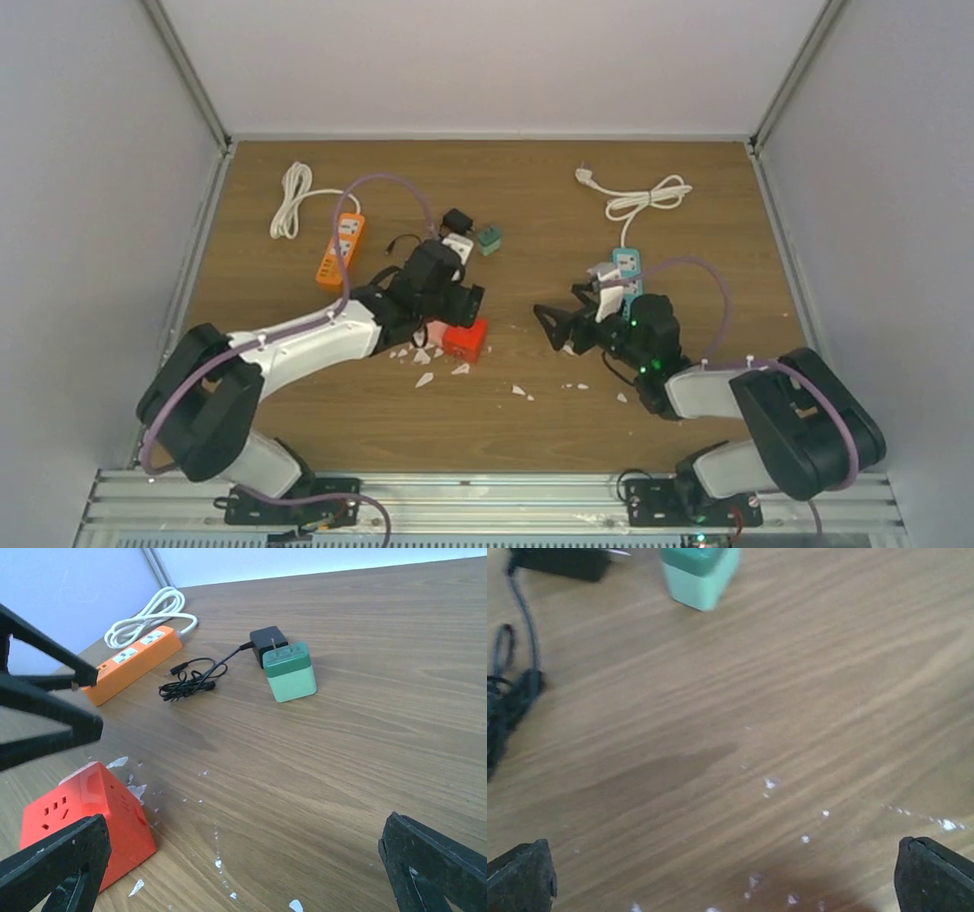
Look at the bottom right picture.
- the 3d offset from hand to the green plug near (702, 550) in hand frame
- Estimate: 0.009 m left, 0.058 m up and 0.127 m forward.
